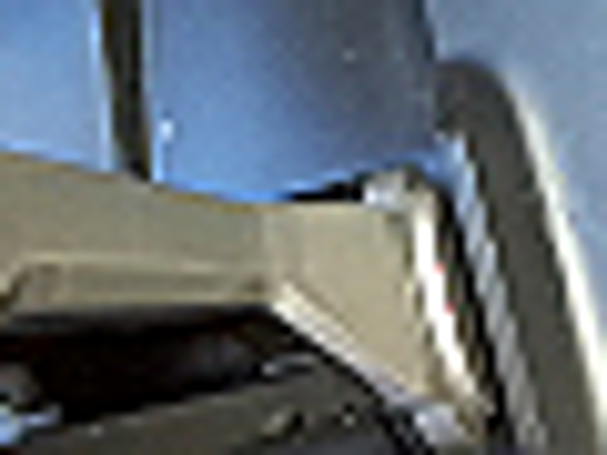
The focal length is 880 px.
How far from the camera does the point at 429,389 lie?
334mm

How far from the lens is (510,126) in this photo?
1.410ft

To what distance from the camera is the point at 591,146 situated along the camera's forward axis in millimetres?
414

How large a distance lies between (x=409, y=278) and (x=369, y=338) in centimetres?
5.3

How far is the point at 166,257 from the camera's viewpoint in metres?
0.218

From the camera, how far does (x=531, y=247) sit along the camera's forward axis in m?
0.415

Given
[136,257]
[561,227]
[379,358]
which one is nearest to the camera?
[136,257]

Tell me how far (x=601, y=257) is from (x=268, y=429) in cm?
20.8

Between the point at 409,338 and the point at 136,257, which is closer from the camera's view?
the point at 136,257

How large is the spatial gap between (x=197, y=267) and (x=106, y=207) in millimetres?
37

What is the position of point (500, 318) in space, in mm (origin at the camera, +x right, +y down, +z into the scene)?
(86, 40, 387)

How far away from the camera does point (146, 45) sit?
0.568 m

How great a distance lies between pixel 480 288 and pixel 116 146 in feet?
0.802

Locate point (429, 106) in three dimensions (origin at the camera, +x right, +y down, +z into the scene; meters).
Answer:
(0.069, -0.066, 0.479)

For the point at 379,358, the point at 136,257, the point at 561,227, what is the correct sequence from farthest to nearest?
1. the point at 561,227
2. the point at 379,358
3. the point at 136,257

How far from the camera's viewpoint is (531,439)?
15.01 inches

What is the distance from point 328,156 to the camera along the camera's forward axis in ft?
1.619

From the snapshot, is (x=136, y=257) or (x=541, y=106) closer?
(x=136, y=257)

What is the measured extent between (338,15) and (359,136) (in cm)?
8.0

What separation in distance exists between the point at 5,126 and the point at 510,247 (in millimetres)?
321

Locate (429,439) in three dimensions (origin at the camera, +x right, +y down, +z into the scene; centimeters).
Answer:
(5.2, 8.7, 36.3)

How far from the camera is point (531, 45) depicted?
43.3 cm
